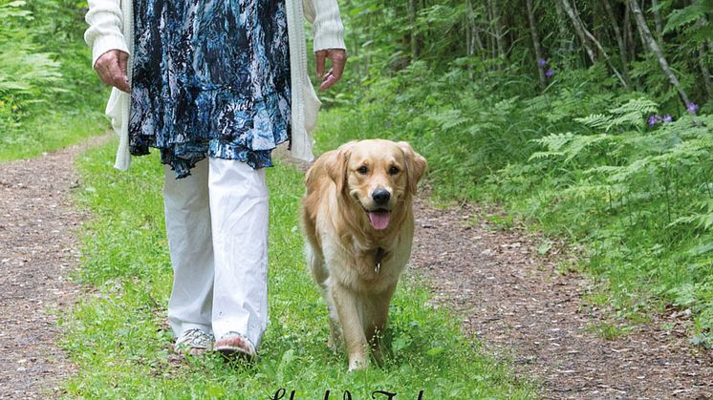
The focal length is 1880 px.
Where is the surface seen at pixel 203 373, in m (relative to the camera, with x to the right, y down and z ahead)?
(-0.61, 0.69, 7.43)

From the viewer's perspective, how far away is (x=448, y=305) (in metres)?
11.3

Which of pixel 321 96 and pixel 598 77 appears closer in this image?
pixel 598 77

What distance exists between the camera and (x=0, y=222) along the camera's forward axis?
15.6 metres

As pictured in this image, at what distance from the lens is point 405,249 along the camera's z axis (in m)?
8.55

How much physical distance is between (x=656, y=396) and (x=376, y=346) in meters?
1.38

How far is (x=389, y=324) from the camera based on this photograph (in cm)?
962

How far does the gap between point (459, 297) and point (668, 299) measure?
1445 mm

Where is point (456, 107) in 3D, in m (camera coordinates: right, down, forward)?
(1.11, -1.03, 20.87)

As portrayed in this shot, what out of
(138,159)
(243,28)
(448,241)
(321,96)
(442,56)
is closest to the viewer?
(243,28)

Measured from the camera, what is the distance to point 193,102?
7953mm

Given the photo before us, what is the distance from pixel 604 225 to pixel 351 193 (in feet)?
19.0

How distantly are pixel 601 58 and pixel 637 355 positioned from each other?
9.65m

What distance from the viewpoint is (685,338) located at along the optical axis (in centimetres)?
987

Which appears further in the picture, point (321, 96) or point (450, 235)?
point (321, 96)

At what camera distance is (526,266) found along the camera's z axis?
43.9ft

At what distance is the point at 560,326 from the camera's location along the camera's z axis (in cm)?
1063

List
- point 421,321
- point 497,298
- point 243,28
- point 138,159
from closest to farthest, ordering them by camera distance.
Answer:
point 243,28 < point 421,321 < point 497,298 < point 138,159

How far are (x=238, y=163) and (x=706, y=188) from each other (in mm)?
5694

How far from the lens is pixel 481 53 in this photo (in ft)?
77.6

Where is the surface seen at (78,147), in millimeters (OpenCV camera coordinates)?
(-4189, -793, 28312)

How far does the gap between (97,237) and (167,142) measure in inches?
219

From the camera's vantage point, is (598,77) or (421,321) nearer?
(421,321)
